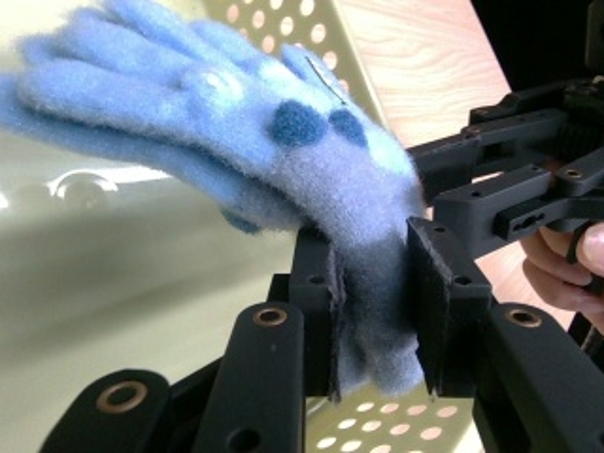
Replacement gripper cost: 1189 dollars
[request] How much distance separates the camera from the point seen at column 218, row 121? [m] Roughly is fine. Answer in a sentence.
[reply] The range from the camera to the point seen at column 218, row 121 is 0.08 metres.
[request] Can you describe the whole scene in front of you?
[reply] Your black gripper jaws are closed around a fuzzy blue fabric item with darker blue spots, above a pale container with round holes in its sides. A light wood-look surface lies beyond the container. On the right, part of a person's hand can be seen beside another black mechanical device.
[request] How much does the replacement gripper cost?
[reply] The replacement gripper costs 1189 dollars.
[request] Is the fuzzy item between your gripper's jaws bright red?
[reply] No, the fuzzy item is blue.
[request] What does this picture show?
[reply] Black gripper jaws are holding a fuzzy light-blue fabric item, which looks like a glove, over a pale plastic container.
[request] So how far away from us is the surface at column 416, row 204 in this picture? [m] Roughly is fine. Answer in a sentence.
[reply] From the lens, the surface at column 416, row 204 is about 0.12 metres away.
